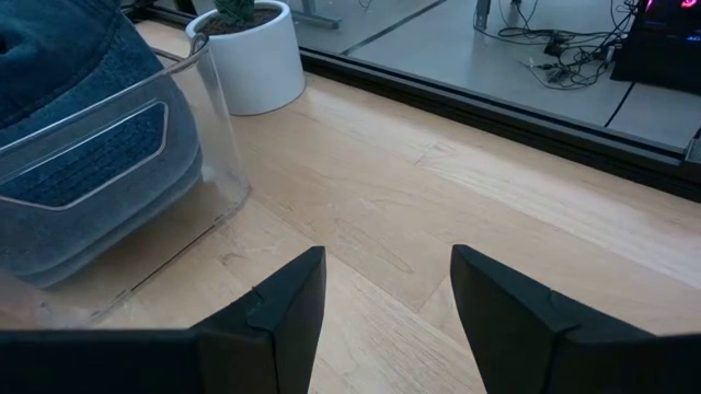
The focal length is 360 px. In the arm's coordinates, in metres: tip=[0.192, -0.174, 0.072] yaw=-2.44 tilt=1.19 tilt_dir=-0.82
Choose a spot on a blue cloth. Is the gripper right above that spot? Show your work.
Blue cloth: at (77, 55)
Going straight down, the gripper lands at: (398, 366)
Error right in the image: about -0.169 m
Error up in the image: about 0.141 m
Image right, in the arm's axes = (cos(yaw), sin(yaw)) = (cos(-2.44), sin(-2.44)) = (-0.764, -0.645)
Image up, in the arm's axes = (-sin(yaw), cos(yaw)) = (0.645, -0.764)
Move = error right * image right + error up * image up = -0.169 * (-0.764, -0.645) + 0.141 * (0.645, -0.764) = (0.220, 0.001) m
Target = tip + move = (0.192, -0.174) + (0.220, 0.001) = (0.412, -0.173) m
Distance to move = sqrt(0.220^2 + 0.001^2) = 0.220 m
Lined up (within 0.02 m)? 0.220 >= 0.02, so no
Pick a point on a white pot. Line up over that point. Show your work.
White pot: at (256, 53)
Going straight down, the gripper lands at: (398, 366)
Error right in the image: about -0.094 m
Error up in the image: about 0.239 m
Image right, in the arm's axes = (cos(yaw), sin(yaw)) = (cos(-2.44), sin(-2.44)) = (-0.764, -0.645)
Image up, in the arm's axes = (-sin(yaw), cos(yaw)) = (0.645, -0.764)
Move = error right * image right + error up * image up = -0.094 * (-0.764, -0.645) + 0.239 * (0.645, -0.764) = (0.226, -0.122) m
Target = tip + move = (0.192, -0.174) + (0.226, -0.122) = (0.418, -0.296) m
Distance to move = sqrt(0.226^2 + (-0.122)^2) = 0.257 m
Already lined up (within 0.02 m)? 0.257 >= 0.02, so no
